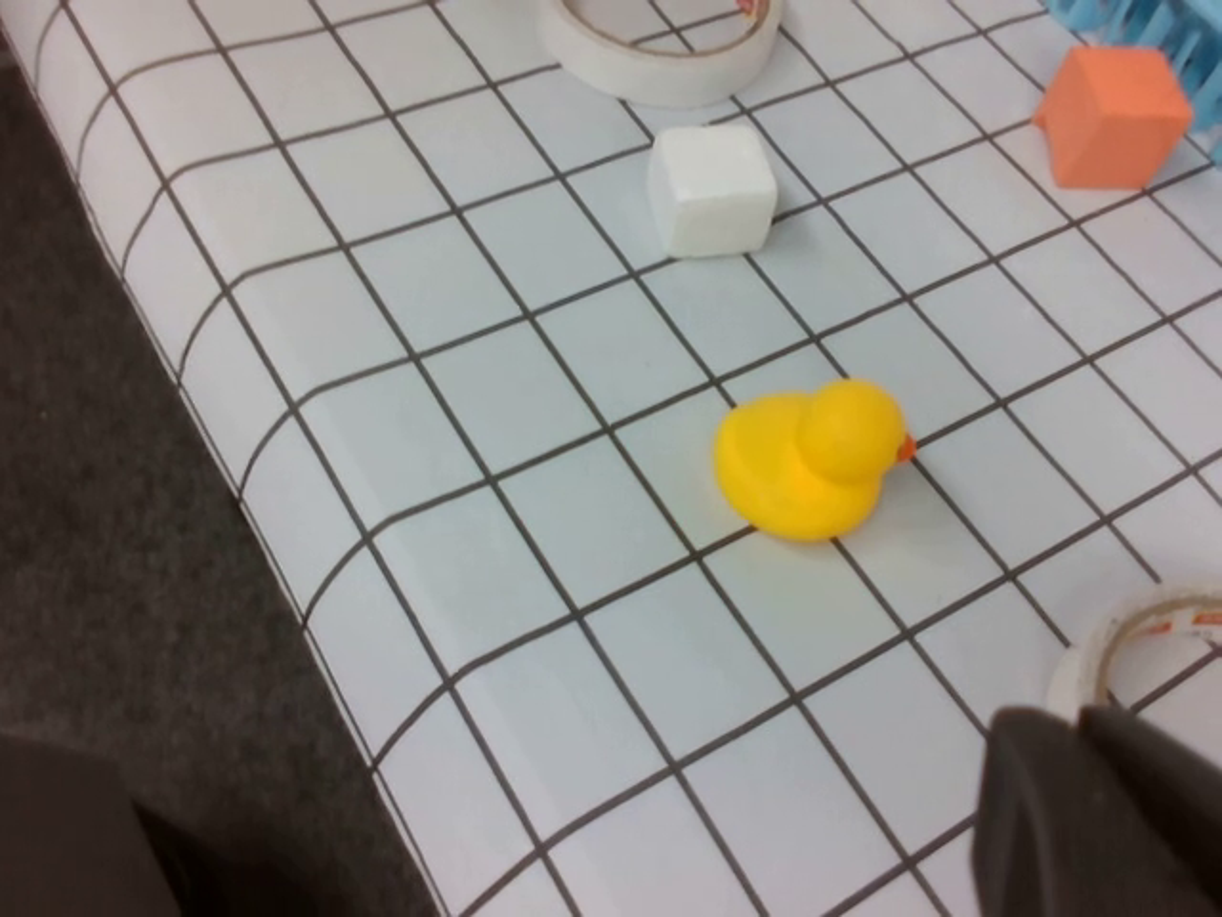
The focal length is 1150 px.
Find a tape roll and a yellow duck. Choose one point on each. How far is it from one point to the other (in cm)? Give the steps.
Tape roll: at (638, 75), depth ≈ 42.5 cm
Yellow duck: at (799, 459), depth ≈ 32.8 cm
Gap across the image ≈ 14.8 cm
Depth gap = 42.5 - 32.8 = 9.7 cm
Straight-line distance = √(gap across the image² + depth gap²) = √(14.8² + 9.7²) = 17.7 cm
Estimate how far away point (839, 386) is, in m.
0.325
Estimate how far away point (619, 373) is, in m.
0.368
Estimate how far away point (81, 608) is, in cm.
104.7
